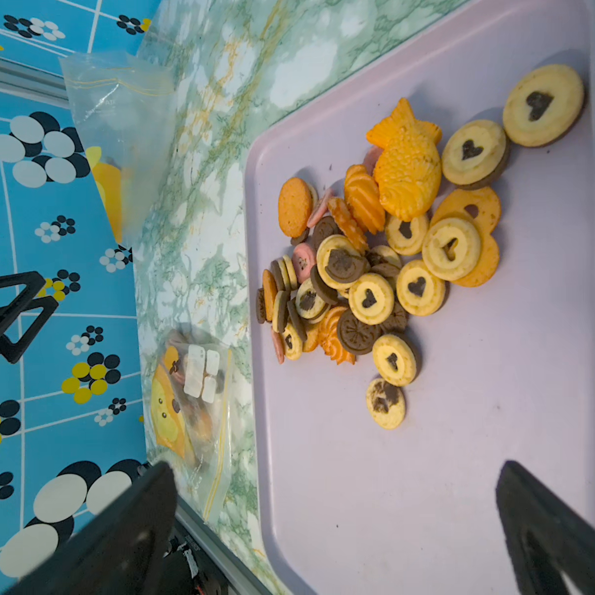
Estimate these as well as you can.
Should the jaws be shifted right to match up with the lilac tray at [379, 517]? yes
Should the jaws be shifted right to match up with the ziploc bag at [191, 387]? no
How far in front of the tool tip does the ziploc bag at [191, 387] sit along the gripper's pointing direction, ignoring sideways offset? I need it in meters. around 0.247 m
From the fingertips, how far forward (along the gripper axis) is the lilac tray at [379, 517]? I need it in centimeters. around 7.6 cm
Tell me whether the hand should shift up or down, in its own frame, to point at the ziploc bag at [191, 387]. down
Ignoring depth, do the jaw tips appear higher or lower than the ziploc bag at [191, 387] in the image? lower
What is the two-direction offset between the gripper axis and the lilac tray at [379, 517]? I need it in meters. 0.035 m to the right, then 0.142 m down
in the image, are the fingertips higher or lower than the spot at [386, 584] higher
